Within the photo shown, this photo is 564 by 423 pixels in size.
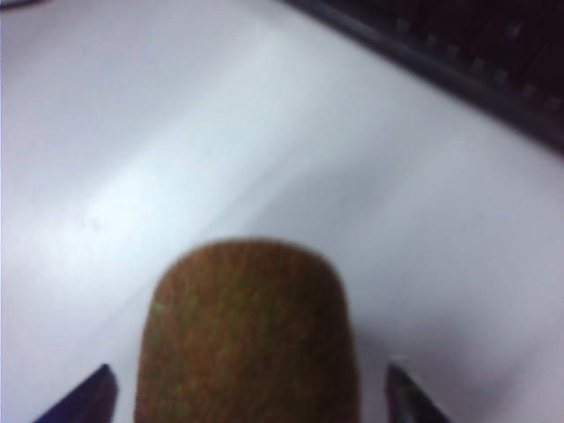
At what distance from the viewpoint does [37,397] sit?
0.193 metres

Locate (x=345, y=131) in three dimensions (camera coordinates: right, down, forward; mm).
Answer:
(30, -40, 203)

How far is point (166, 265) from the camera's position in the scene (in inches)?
7.87

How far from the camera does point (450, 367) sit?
6.57 inches

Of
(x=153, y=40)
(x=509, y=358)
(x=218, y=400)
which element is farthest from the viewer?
(x=153, y=40)

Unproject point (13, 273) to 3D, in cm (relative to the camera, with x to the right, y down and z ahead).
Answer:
(-14.5, 3.4, 21.4)

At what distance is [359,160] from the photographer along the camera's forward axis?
0.648 feet

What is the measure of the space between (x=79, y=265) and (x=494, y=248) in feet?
0.659

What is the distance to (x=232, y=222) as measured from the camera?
0.200m

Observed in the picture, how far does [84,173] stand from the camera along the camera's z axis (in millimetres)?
223

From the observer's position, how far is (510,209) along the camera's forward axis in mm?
180

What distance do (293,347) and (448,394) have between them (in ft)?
0.371

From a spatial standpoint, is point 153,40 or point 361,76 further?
point 153,40

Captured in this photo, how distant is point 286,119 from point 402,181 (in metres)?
0.068

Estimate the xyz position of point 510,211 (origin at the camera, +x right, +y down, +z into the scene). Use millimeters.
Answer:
(99, 1, 179)

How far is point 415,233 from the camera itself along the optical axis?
18.4 centimetres

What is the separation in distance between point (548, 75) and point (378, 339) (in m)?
0.127

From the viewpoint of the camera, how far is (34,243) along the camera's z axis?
0.216 meters

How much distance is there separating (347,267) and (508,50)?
0.112m

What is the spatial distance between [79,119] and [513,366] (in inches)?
9.91

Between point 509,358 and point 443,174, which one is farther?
point 443,174

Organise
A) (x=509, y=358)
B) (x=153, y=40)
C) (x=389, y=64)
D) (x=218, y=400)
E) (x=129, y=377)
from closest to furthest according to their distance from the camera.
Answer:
(x=218, y=400) → (x=509, y=358) → (x=129, y=377) → (x=389, y=64) → (x=153, y=40)

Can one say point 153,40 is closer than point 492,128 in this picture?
No
